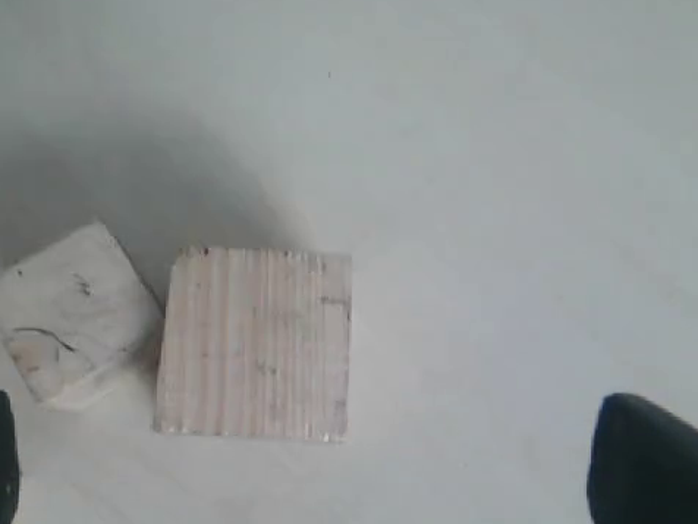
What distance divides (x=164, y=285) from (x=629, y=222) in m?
0.162

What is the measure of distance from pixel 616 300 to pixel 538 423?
5.0cm

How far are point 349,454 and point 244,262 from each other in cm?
8.5

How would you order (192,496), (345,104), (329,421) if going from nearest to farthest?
(329,421) < (192,496) < (345,104)

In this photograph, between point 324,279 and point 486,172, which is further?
point 486,172

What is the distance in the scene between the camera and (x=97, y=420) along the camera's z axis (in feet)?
0.752

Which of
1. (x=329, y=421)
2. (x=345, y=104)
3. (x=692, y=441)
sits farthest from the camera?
(x=345, y=104)

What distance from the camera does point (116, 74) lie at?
260 millimetres

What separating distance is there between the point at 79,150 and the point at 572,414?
19.0 cm

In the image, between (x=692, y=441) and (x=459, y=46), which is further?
(x=459, y=46)

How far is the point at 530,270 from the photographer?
253mm

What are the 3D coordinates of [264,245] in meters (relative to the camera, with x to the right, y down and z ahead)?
(-0.029, -0.006, 0.248)

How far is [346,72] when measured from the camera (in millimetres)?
267

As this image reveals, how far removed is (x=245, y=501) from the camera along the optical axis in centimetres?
22.7

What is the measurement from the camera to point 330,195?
0.835 ft

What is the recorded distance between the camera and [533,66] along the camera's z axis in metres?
0.273

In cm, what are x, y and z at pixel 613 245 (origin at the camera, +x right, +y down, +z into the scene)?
(9.1, -0.6, 25.7)

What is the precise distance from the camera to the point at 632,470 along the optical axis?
0.111 m

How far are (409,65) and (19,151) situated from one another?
0.145m

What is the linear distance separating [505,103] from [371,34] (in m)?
0.056

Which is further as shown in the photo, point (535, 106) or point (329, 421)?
point (535, 106)

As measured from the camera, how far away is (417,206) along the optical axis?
0.256 m

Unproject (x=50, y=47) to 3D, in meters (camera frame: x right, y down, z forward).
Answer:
(-0.110, -0.079, 0.261)
